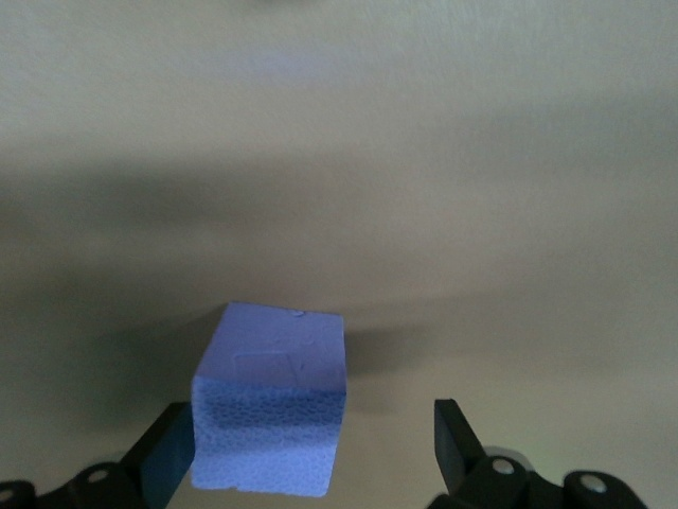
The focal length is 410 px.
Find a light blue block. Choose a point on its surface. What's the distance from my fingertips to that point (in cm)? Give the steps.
Where the fingertips would meet: pixel (314, 405), depth ≈ 16.4 cm
Light blue block: pixel (269, 382), depth ≈ 14.9 cm
Ahead = object depth − fingertip depth = 14.9 − 16.4 = -1.5 cm
Right of the fingertips ≈ -1.5 cm
Down from the fingertips ≈ -1.4 cm
Straight-line distance = √(ahead² + right² + down²) = √((-1.5)² + (-1.5)² + (-1.4)²) = 2.5 cm
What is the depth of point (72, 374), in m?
0.215
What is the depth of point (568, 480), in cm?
9.8
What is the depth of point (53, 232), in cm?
18.5
